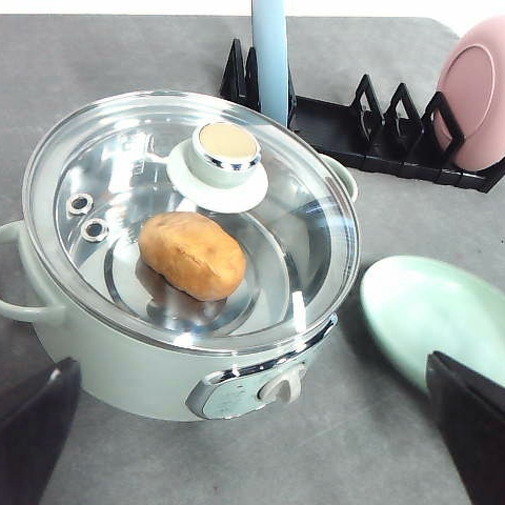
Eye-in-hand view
From the camera's view, to reach the plate located at (426, 305), which way must the potato travel horizontally?
Right
Is the potato less broad than 0.091 meters? Reply YES or NO.
YES
